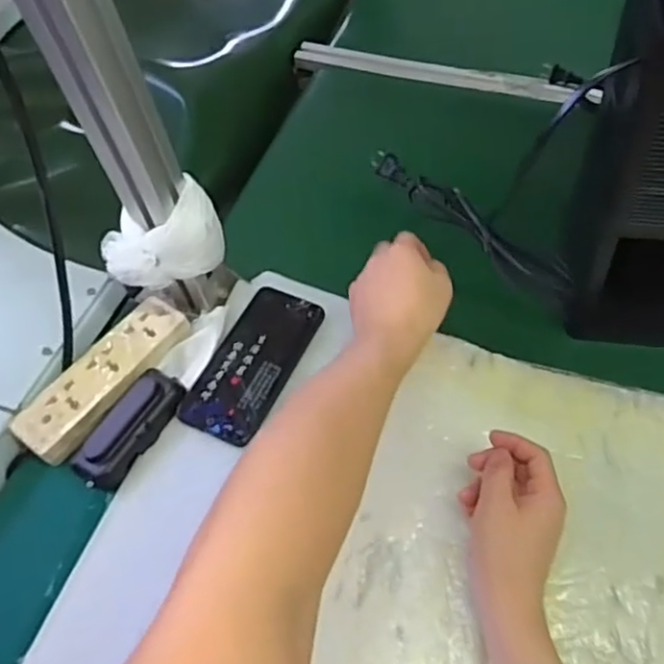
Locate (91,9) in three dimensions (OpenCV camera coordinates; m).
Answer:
(-0.153, -0.210, 0.424)

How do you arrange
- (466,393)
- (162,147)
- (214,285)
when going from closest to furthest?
(162,147) → (466,393) → (214,285)

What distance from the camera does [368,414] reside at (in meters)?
0.417

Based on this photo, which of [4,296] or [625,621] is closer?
[625,621]

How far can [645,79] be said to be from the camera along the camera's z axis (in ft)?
1.339

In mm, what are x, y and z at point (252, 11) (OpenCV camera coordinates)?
(-135, -556, 1096)

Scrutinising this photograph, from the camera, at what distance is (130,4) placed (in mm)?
1091

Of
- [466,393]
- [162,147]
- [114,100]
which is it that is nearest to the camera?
[114,100]

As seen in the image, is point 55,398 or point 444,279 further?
point 55,398

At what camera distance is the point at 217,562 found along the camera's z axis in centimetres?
29.7

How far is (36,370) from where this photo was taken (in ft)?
2.153

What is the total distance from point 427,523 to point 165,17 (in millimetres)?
947

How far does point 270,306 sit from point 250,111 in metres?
0.376

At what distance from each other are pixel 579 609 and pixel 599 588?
0.023m

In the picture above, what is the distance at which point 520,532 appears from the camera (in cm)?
47.0

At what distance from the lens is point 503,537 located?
0.471m

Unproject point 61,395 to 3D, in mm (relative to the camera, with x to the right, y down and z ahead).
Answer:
(-240, 52, 636)

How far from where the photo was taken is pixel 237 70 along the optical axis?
886 millimetres

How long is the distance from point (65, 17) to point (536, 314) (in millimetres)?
492

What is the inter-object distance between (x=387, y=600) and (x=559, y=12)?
0.964 m

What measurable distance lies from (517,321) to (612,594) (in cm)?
28.1

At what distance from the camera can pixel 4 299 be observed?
27.60 inches
